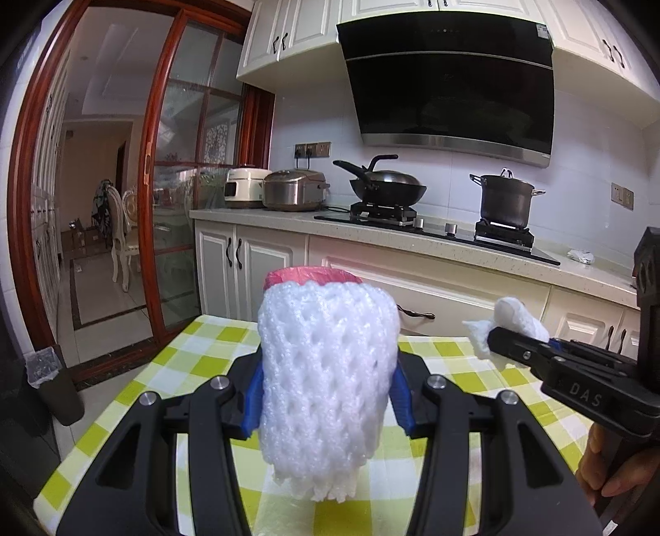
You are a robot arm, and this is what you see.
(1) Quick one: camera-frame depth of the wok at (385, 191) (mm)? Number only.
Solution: 842
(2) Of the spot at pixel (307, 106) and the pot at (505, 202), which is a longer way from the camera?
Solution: spot at pixel (307, 106)
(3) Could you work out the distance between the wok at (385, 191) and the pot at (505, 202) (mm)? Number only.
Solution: 417
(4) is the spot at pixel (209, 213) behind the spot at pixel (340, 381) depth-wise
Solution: Yep
